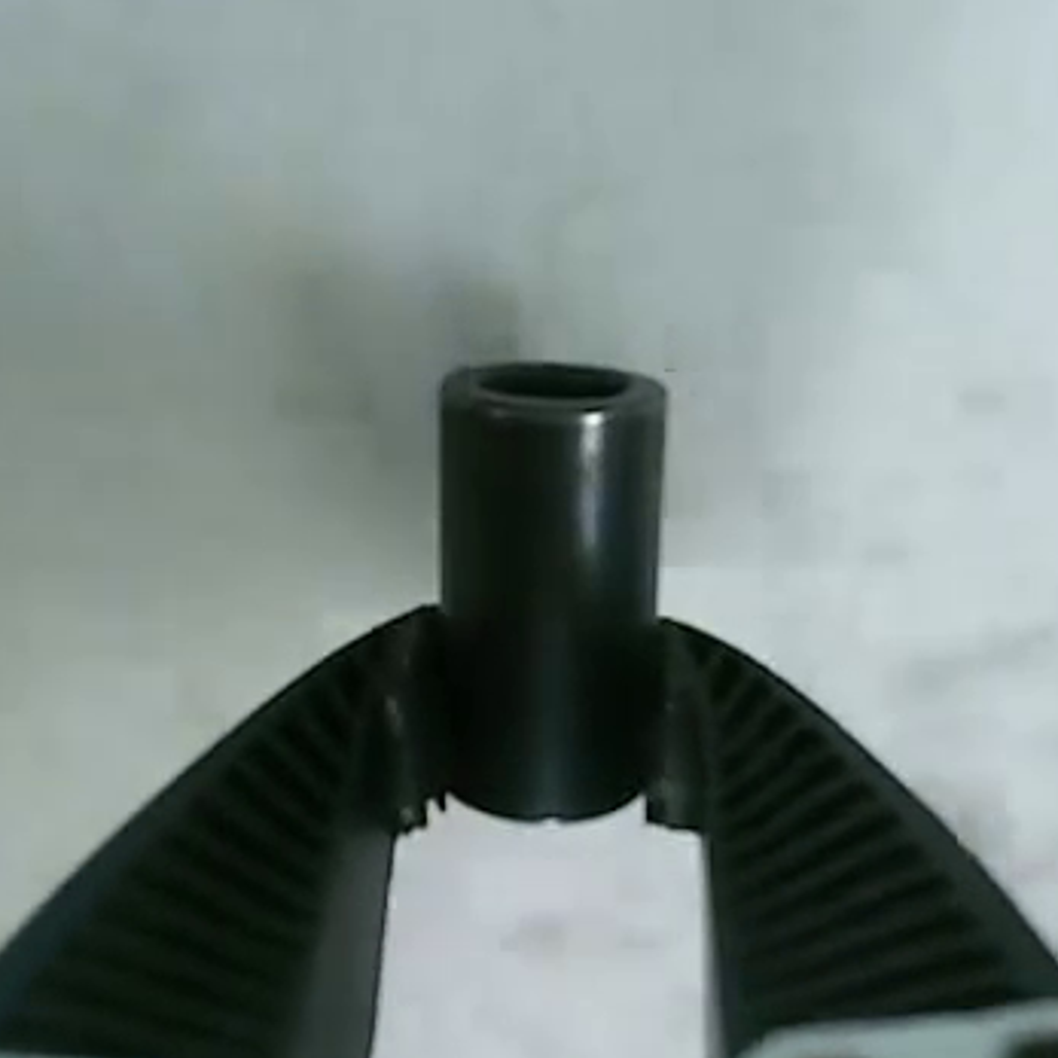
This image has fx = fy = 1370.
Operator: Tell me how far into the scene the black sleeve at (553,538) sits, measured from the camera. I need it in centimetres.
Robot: About 11.0 cm.
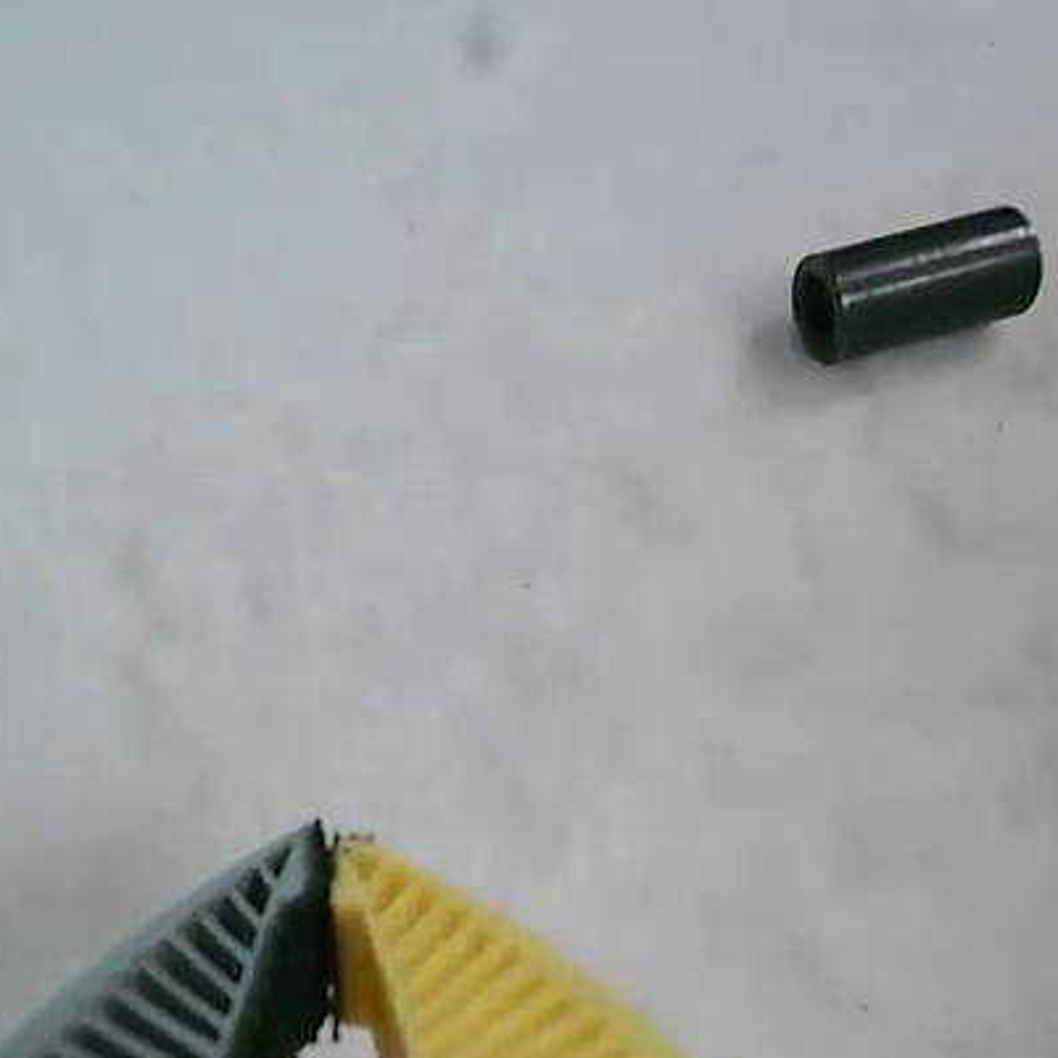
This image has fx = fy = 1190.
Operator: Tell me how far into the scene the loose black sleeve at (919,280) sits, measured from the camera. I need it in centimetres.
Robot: About 18.8 cm.
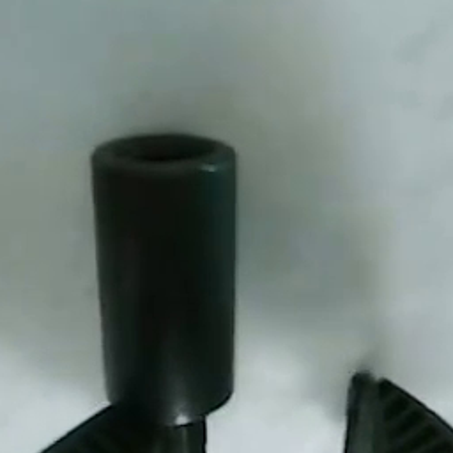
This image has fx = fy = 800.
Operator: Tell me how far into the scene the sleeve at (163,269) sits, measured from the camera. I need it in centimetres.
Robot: About 10.4 cm.
